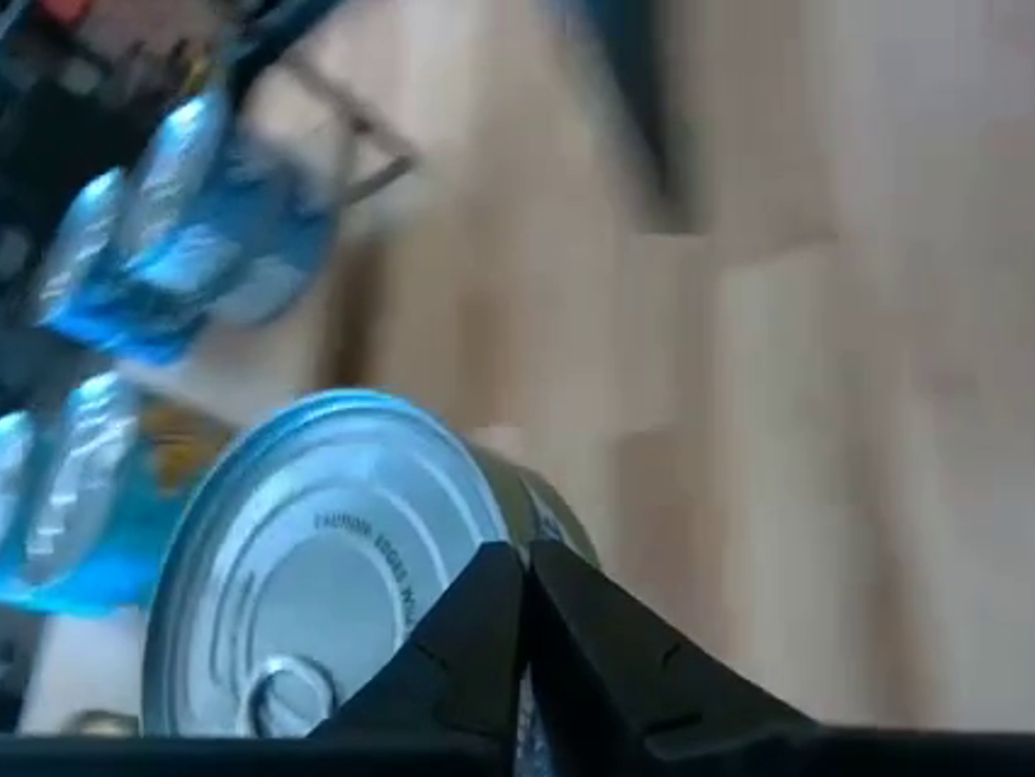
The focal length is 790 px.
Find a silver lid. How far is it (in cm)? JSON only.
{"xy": [95, 440], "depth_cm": 28.8}
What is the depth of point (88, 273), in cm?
38.2
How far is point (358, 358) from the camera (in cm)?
39.1
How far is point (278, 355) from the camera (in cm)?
35.4
